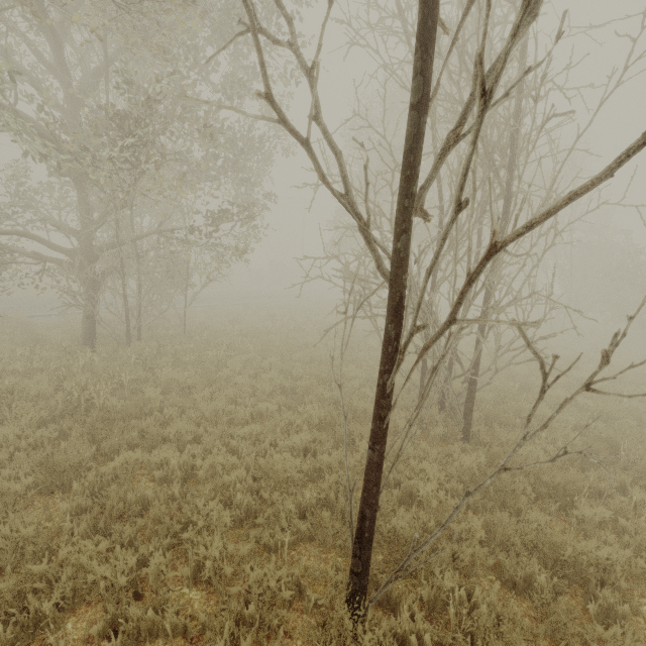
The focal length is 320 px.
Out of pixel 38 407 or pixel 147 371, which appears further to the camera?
pixel 147 371

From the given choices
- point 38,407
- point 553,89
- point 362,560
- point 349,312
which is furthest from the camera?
point 349,312

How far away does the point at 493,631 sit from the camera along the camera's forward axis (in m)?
2.85

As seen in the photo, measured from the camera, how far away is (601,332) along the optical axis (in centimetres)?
1952

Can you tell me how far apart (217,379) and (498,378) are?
27.4 feet

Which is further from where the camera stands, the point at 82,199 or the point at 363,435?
the point at 82,199

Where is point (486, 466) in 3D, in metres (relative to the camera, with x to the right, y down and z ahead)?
(2.72, 2.40, 5.39)

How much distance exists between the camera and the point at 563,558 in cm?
363

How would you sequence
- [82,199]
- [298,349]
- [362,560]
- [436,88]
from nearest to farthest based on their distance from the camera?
[436,88] → [362,560] → [82,199] → [298,349]

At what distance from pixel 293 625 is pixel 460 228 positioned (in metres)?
6.90

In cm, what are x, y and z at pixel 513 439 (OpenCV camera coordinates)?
(361, 221, 613)

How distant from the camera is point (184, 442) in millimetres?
5965

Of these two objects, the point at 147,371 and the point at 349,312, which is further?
the point at 349,312

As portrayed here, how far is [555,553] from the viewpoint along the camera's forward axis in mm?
3717

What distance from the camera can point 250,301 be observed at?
2434 cm

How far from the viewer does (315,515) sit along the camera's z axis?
4.32 m

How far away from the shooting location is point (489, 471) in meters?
4.90

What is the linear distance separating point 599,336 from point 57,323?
90.2 feet

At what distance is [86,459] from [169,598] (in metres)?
2.92

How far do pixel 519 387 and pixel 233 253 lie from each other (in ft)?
32.6

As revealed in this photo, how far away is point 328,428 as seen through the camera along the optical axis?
22.0ft

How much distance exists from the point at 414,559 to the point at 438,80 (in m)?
4.38

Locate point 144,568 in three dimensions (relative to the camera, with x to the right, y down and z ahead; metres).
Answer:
(-1.84, 2.54, 3.34)
